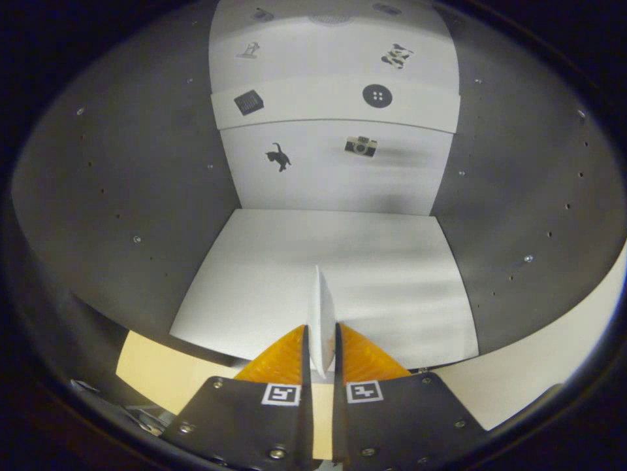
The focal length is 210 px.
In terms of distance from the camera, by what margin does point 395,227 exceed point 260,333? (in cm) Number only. 11.5
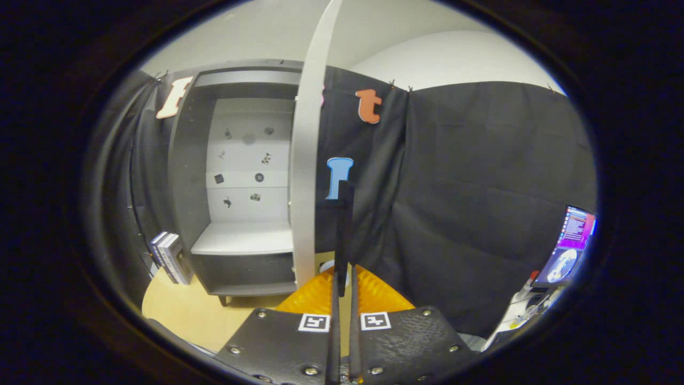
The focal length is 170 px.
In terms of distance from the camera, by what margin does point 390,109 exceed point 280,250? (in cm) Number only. 54.9
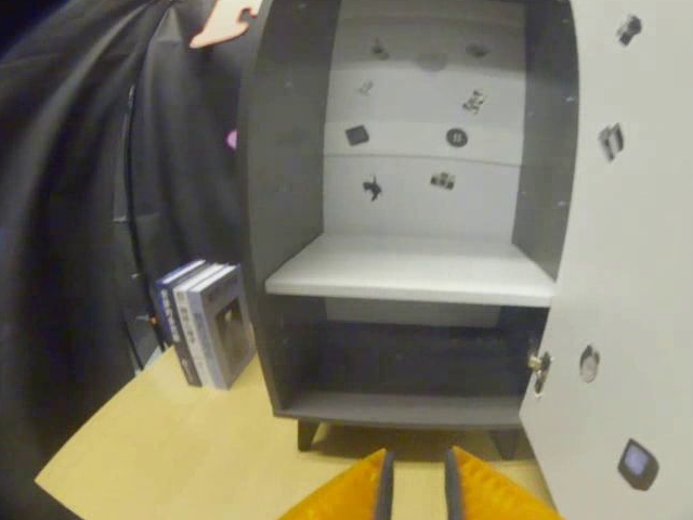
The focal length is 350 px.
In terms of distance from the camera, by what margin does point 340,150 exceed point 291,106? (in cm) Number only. 17.2
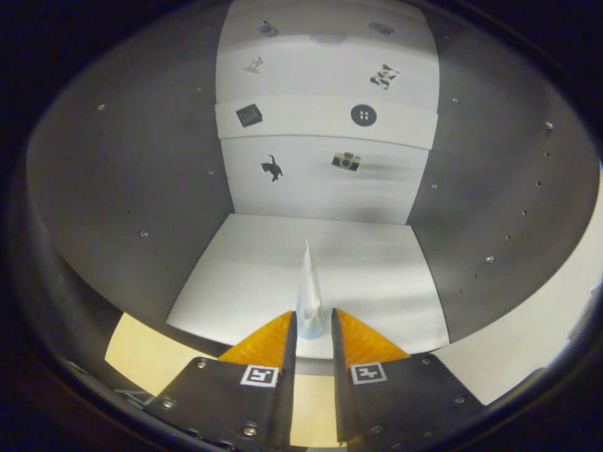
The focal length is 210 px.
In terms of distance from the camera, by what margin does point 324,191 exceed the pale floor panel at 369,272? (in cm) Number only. 8.9
